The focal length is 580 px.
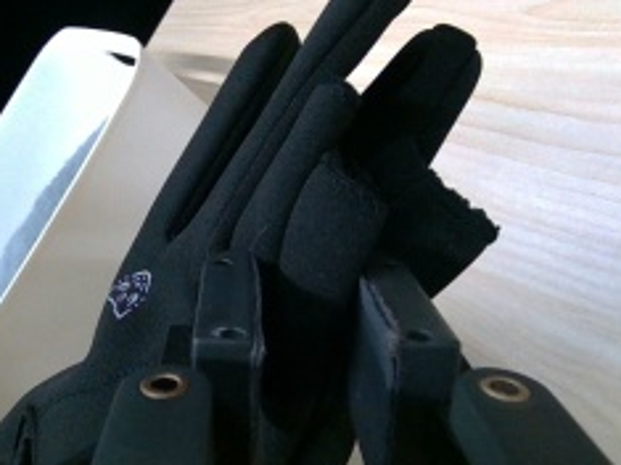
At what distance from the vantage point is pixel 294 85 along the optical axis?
0.106m

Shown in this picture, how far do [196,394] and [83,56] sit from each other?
462mm

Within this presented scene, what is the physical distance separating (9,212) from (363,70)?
0.329 metres

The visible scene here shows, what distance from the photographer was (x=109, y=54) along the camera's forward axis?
0.437 metres

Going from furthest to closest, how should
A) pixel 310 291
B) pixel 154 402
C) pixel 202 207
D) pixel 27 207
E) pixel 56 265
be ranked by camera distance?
pixel 27 207 > pixel 56 265 > pixel 202 207 > pixel 310 291 > pixel 154 402

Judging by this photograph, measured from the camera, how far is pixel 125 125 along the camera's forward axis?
0.322 m

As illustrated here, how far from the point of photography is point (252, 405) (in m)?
0.074

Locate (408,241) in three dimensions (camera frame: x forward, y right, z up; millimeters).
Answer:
(105, 17, -2)

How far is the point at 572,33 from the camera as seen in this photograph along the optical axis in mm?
278

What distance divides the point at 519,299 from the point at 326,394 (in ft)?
0.533

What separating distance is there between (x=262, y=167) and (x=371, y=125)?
21mm

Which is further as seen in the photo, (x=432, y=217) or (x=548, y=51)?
(x=548, y=51)

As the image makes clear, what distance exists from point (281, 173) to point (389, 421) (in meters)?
0.045

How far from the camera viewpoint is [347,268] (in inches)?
3.66

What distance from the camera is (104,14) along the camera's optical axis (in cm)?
105.0

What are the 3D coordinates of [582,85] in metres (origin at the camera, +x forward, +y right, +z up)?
(0.263, 0.115, 0.063)

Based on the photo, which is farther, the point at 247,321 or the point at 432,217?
the point at 432,217

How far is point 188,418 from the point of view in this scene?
2.45 inches

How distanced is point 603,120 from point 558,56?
4.4 cm

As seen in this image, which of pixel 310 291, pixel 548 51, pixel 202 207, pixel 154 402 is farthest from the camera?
pixel 548 51

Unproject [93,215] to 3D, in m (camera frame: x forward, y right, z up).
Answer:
(0.326, -0.128, 0.010)

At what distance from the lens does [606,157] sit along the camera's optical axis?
24.3 cm

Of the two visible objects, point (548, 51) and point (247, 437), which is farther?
point (548, 51)
